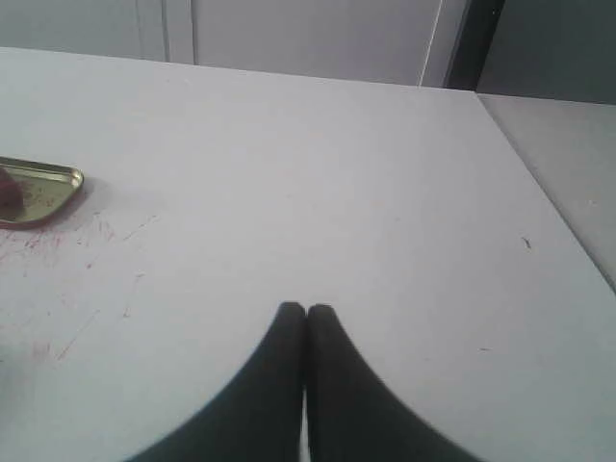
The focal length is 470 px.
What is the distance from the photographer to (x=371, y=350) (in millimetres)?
316

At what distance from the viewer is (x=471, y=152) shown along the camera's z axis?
1.795ft

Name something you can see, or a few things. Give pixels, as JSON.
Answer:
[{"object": "stamp", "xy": [7, 193]}]

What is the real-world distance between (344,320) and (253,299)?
0.066 meters

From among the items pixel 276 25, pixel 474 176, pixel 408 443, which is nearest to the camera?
pixel 408 443

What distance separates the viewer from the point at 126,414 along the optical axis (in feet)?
0.880

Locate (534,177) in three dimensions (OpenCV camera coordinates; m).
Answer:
(0.246, -0.036, 0.518)

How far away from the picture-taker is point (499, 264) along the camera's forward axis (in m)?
0.396

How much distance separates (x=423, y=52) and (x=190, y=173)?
1.792ft

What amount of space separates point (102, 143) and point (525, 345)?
0.430 m

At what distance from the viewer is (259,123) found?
0.563 metres

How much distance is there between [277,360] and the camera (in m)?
0.087

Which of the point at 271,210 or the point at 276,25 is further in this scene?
the point at 276,25

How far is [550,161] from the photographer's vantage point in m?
0.551

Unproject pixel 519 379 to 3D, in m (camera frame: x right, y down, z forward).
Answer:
(0.136, 0.108, 0.308)

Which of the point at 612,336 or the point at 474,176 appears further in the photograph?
the point at 474,176

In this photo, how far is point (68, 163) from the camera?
461 mm

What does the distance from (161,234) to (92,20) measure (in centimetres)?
60.1
